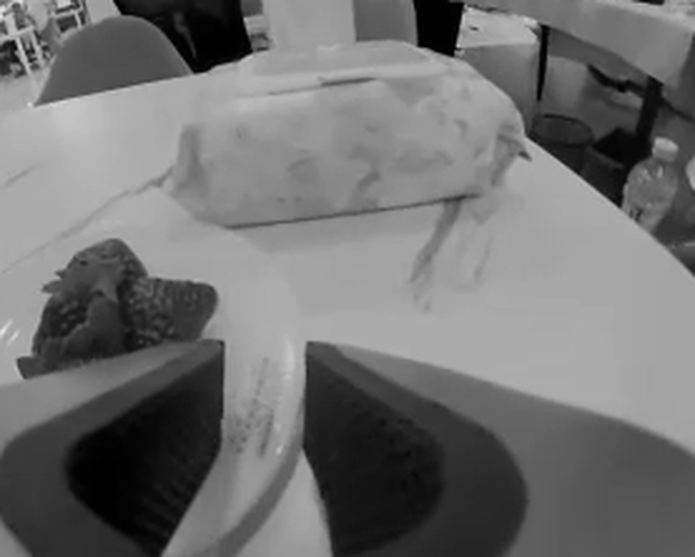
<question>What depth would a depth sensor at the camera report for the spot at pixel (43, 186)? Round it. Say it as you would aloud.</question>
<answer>nine inches</answer>
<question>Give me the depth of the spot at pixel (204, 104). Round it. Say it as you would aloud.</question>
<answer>six inches</answer>
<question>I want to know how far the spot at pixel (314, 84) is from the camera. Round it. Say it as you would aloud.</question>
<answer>six inches</answer>
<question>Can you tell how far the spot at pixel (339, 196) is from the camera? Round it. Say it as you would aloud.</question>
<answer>seven inches</answer>
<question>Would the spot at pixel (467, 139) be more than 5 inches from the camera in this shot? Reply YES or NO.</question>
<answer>YES</answer>
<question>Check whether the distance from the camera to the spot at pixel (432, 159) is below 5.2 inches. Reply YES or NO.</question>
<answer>NO</answer>
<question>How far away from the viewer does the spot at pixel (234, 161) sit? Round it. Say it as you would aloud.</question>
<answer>six inches</answer>
